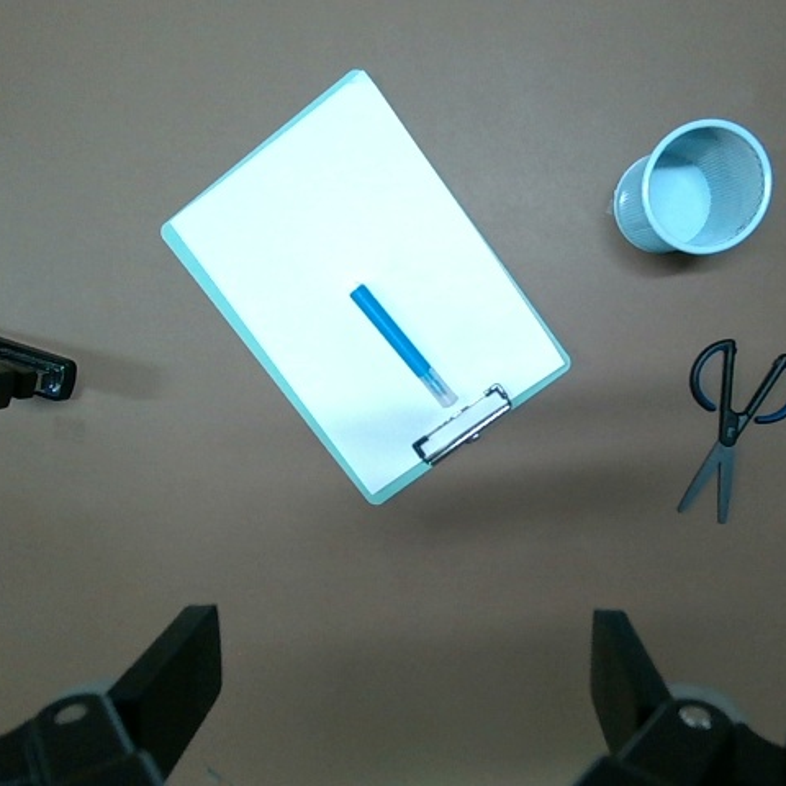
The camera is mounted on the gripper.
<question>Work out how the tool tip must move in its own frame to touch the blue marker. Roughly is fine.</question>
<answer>Left by 30 mm, then up by 59 mm, then forward by 389 mm.</answer>
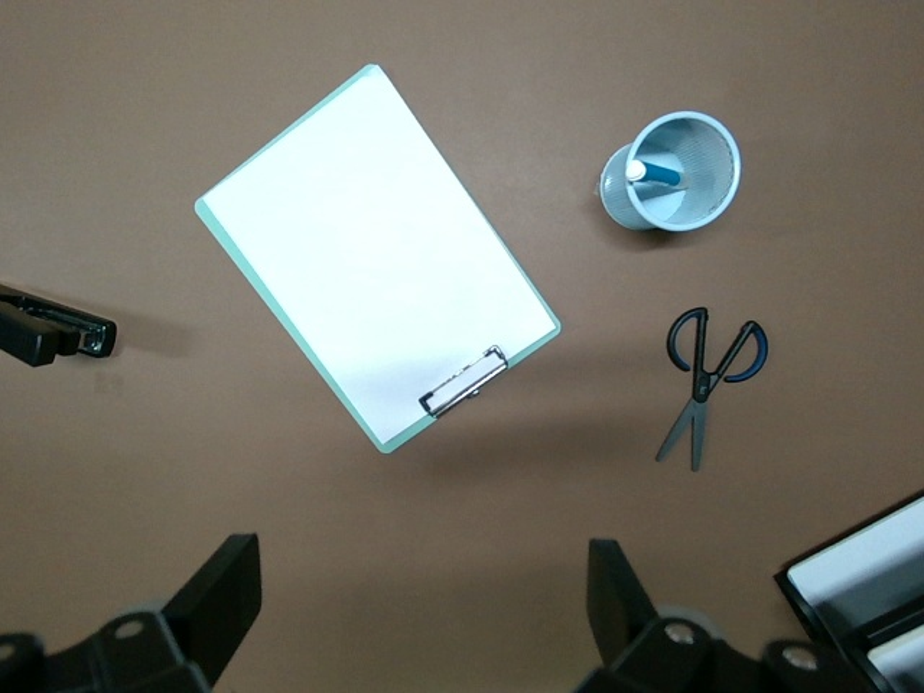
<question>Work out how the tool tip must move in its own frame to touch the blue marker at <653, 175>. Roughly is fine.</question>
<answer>Right by 166 mm, then up by 166 mm, then forward by 306 mm.</answer>
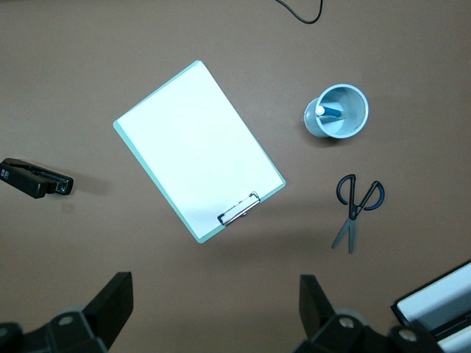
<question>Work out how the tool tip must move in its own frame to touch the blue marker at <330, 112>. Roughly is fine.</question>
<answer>Right by 177 mm, then up by 135 mm, then forward by 352 mm.</answer>
